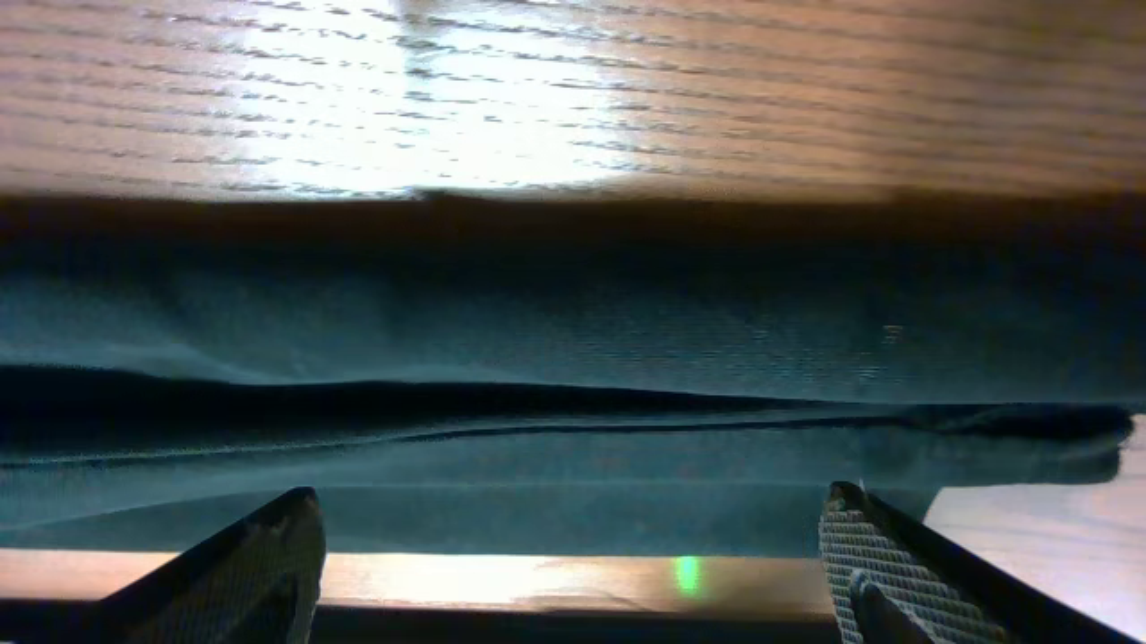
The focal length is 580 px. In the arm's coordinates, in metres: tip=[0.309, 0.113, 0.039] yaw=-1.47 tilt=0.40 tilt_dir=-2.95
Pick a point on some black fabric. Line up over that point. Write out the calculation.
Black fabric: at (573, 358)
Going straight down, the gripper lands at: (562, 372)
Offset right in the picture ≈ 0.002 m
Offset up in the picture ≈ 0.004 m
Picture right, in the arm's axes = (cos(yaw), sin(yaw)) = (cos(-1.47), sin(-1.47)) = (0.101, -0.995)
Picture up, in the arm's axes = (-sin(yaw), cos(yaw)) = (0.995, 0.101)
Move = offset right × picture right + offset up × picture up = 0.002 × (0.101, -0.995) + 0.004 × (0.995, 0.101) = (0.004, -0.002) m
New position = tip + move = (0.309, 0.113) + (0.004, -0.002) = (0.313, 0.111) m
Length of the move = √(0.004² + (-0.002)²) = 0.004 m
Already lined up (within 0.02 m)? 0.004 < 0.02, so yes
